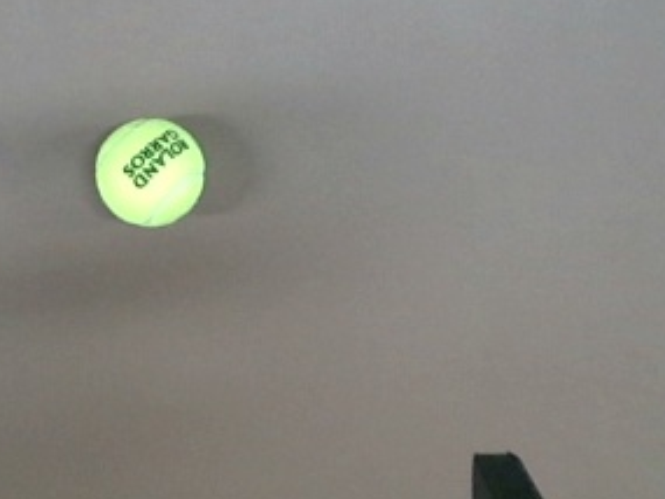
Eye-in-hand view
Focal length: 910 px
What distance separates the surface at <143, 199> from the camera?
53.6 centimetres.
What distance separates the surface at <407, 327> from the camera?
63.9 centimetres.
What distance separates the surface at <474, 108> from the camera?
59.7 centimetres.
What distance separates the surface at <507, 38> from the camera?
58.5 centimetres.
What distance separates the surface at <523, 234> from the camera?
62.5 centimetres.
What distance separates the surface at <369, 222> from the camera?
61.6 centimetres.
